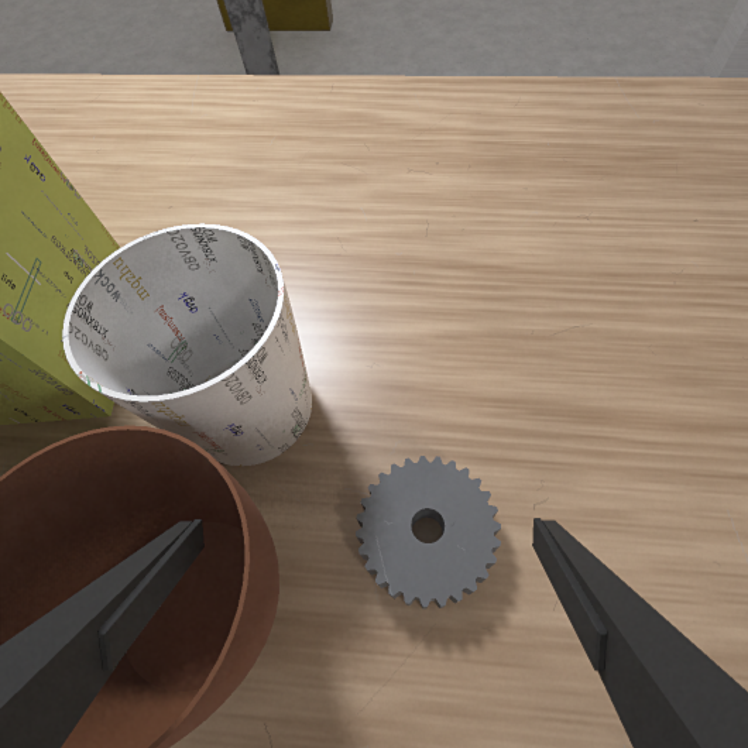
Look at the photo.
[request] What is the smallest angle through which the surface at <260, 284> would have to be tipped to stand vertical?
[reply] 4 degrees
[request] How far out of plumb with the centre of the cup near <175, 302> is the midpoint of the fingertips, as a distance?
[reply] 9.1 cm
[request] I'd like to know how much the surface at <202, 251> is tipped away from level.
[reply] 87 degrees
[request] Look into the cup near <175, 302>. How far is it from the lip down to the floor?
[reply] 7.8 cm
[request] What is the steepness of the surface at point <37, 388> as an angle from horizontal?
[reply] 90 degrees
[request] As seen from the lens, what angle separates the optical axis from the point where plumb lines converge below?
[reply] 29 degrees
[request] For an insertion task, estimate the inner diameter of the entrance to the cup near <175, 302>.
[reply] 6.6 cm
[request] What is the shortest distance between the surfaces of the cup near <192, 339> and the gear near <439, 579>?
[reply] 4.1 cm
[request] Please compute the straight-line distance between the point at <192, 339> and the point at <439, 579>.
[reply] 14.2 cm
